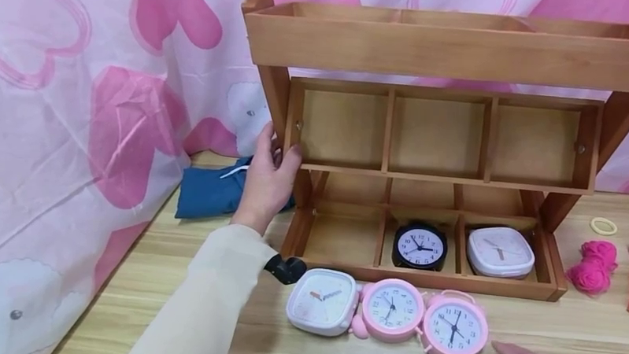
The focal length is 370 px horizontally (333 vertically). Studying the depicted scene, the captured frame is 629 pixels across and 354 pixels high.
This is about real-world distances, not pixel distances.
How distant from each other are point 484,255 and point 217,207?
458mm

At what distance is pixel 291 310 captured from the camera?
52.2 centimetres

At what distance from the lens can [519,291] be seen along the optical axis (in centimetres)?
49.3

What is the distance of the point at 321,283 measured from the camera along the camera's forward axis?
539 millimetres

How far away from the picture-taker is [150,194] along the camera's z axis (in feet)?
2.23

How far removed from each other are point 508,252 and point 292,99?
1.341 ft

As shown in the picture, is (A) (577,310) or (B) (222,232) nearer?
(B) (222,232)

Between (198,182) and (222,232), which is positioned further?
(198,182)

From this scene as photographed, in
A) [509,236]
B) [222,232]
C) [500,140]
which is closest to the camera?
[222,232]

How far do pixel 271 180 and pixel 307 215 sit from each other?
0.607 feet

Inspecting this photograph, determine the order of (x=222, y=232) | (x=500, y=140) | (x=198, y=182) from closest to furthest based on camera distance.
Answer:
(x=222, y=232) < (x=500, y=140) < (x=198, y=182)

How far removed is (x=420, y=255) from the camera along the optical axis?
1.817 ft

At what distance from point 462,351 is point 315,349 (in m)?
0.20

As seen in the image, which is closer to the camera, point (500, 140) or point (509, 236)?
point (500, 140)

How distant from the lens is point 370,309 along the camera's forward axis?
19.95 inches

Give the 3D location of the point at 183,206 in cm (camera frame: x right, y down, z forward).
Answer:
(-21.7, 5.5, 67.1)

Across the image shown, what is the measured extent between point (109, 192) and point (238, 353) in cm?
32.0

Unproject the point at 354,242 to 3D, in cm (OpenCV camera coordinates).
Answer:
(6.6, 12.3, 61.4)

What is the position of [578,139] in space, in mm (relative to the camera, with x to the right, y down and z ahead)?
(353, -56, 439)

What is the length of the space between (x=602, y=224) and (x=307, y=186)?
532 millimetres

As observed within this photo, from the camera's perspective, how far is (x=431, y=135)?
1.607 feet

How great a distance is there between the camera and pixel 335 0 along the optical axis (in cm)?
51.4

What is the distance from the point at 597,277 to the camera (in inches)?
19.04
